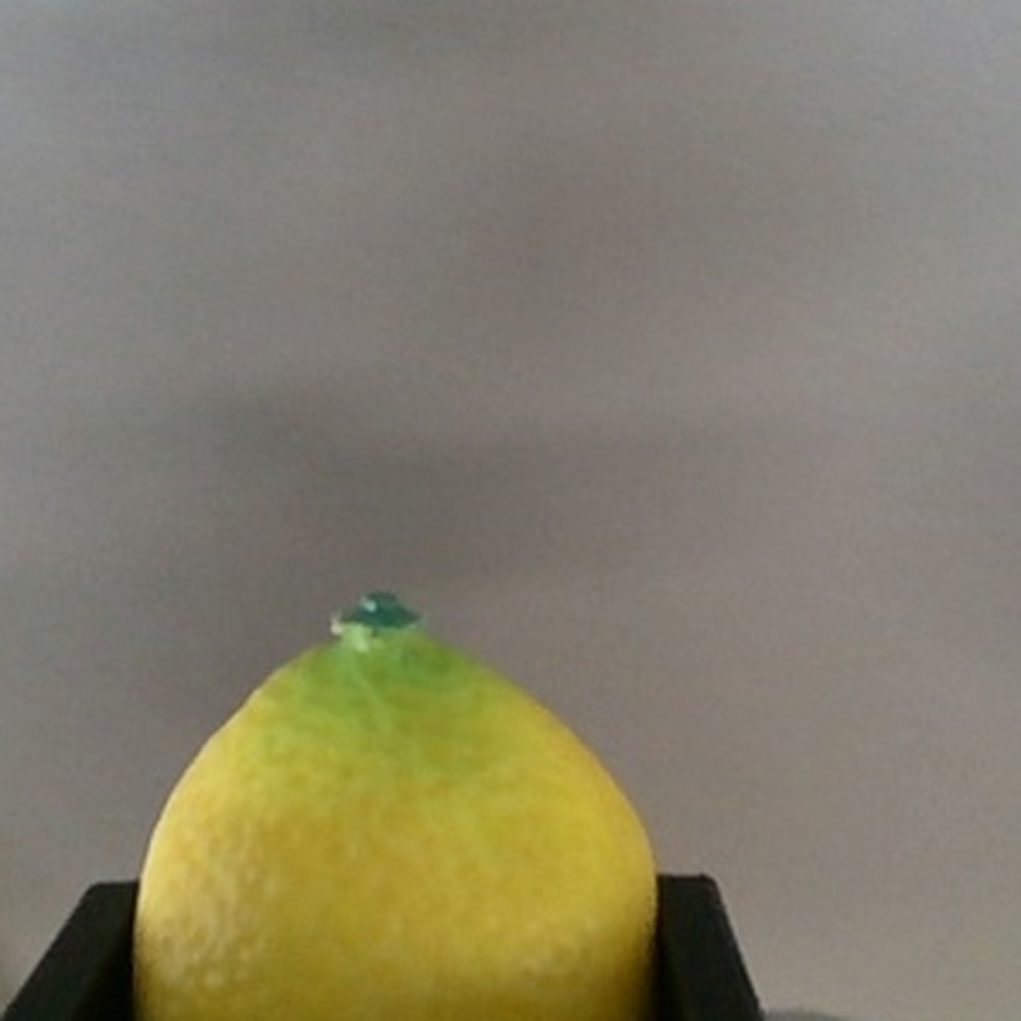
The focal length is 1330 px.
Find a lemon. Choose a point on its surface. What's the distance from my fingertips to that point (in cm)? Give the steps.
Where the fingertips would meet: pixel (403, 927), depth ≈ 16.4 cm
Lemon: pixel (394, 933), depth ≈ 12.4 cm
Ahead = object depth - fingertip depth = 12.4 - 16.4 = -4.0 cm
Right of the fingertips ≈ 0.2 cm
Down from the fingertips ≈ -1.4 cm
Distance = √(ahead² + right² + down²) = √((-4.0)² + 0.2² + (-1.4)²) = 4.2 cm
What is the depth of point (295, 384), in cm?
30.1
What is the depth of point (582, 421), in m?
0.29
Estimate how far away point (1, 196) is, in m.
0.30
